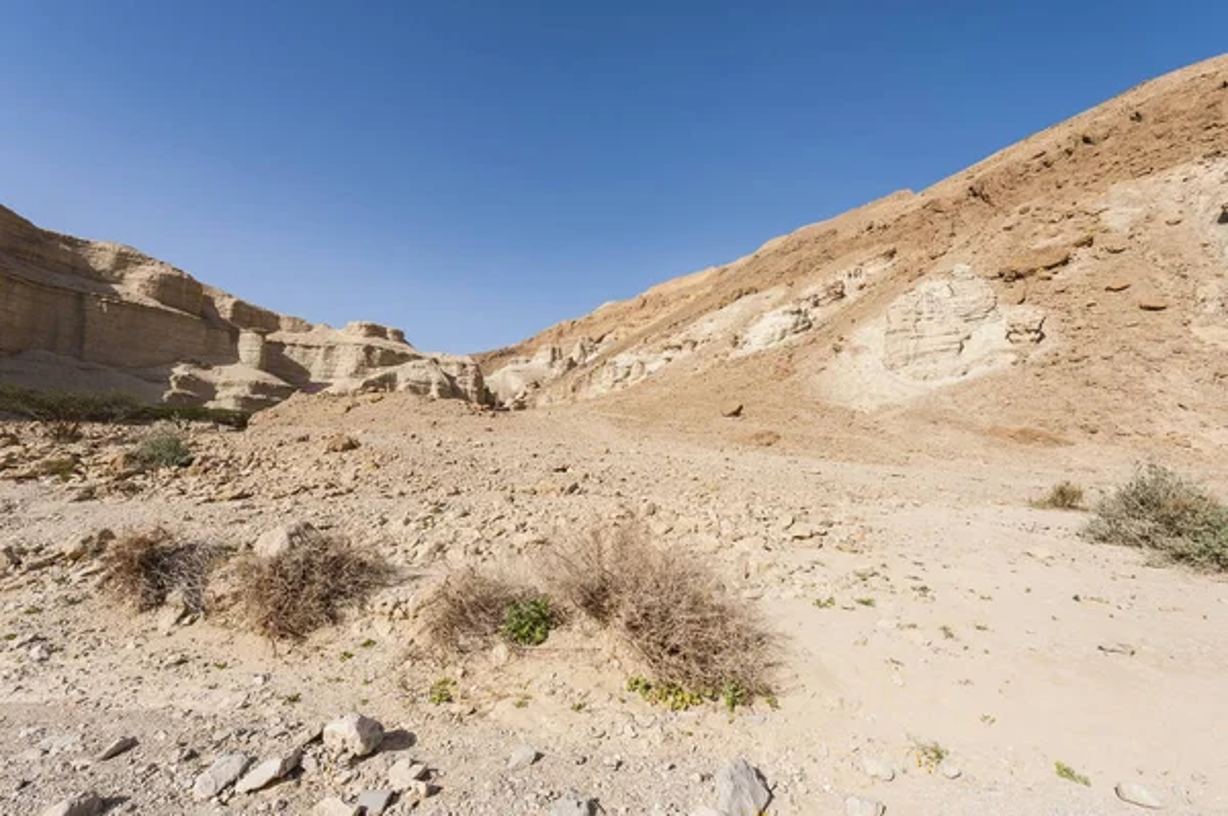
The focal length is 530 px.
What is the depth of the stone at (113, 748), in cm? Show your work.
Opposite edges: (94, 759), (136, 738)
Actual span ≈ 26.6 cm
Span in the image = √((136 − 94)² + (759 − 738)²) = 47 px
Distance = focal length × actual span / span in the image = 530 × 26.6 / 47 = 300.0 cm
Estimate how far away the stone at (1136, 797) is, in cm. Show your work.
Opposite edges: (1114, 790), (1163, 804)
Actual span ≈ 25.1 cm
Span in the image = √((1163 − 1114)² + (804 − 790)²) = 51 px
Distance = focal length × actual span / span in the image = 530 × 25.1 / 51 = 260.8 cm
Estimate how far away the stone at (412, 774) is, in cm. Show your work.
Opposite edges: (387, 774), (432, 774)
Actual span ≈ 23.4 cm
Span in the image = 432 − 387 = 45 px
Distance = focal length × actual span / span in the image = 530 × 23.4 / 45 = 275.6 cm
